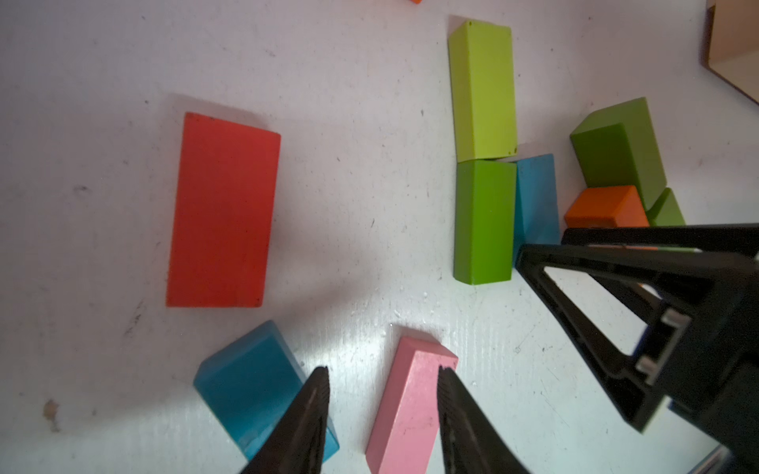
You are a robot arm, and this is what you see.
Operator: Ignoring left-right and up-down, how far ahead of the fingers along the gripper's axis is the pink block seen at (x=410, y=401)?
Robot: Looking down the gripper's axis, the fingertips are behind the pink block seen at (x=410, y=401) by 17 millimetres.
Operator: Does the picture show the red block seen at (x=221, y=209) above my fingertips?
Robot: Yes.
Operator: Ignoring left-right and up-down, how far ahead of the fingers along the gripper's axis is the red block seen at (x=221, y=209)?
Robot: Looking down the gripper's axis, the fingertips are behind the red block seen at (x=221, y=209) by 22 millimetres.
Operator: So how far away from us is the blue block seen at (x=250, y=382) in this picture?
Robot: The blue block seen at (x=250, y=382) has a depth from the camera of 99 millimetres.
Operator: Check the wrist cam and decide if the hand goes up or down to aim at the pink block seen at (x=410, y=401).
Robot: In this camera frame, the fingers aim at the pink block seen at (x=410, y=401) once they move down.
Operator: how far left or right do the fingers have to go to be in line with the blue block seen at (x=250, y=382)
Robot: Measured sideways from the fingers, the position of the blue block seen at (x=250, y=382) is 49 millimetres to the left.
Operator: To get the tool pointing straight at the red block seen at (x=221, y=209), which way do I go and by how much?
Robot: The gripper is lined up with the red block seen at (x=221, y=209) once it moves 55 millimetres to the left and 54 millimetres up.
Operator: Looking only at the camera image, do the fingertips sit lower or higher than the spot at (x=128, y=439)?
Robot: In the camera image, the fingertips appear higher than the spot at (x=128, y=439).
